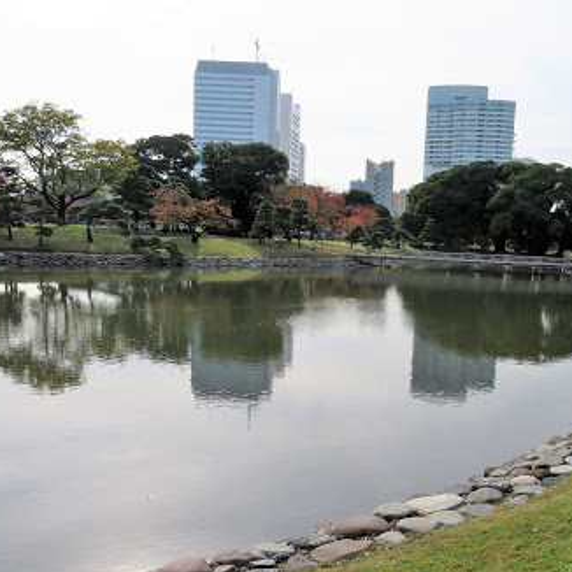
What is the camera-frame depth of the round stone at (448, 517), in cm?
619.1
